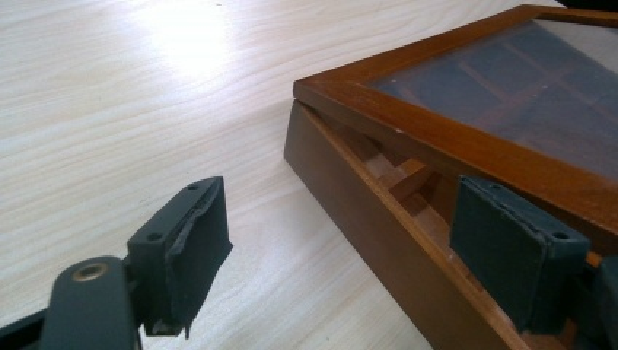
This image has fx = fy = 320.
- Give me the range from the camera to the spot at <63, 66>. [centimetres]
- Its depth is about 22.6 cm.
- As seen in the photo, which lies farther from the camera: the spot at <188, 146> or the spot at <376, 299>?
- Looks like the spot at <188, 146>.
- Could you work out the distance between the spot at <63, 66> and the spot at <188, 146>? [centimetres]
- 11.7 cm or so.
- The spot at <427, 190> — depth? [centimetres]
- I'd estimate 20.2 cm.
- In the actual world, the spot at <376, 299> is how far from the spot at <427, 190>? [centimetres]
- It's about 7.6 cm.
- Find the depth of the spot at <507, 218>. [centimetres]
- It's about 7.3 cm away.
- From the spot at <331, 66>, how far is the spot at <40, 34>? [centimetres]
- approx 22.9 cm
- What distance separates the spot at <40, 34> from the camera? [centimetres]
- Around 24.0 cm.
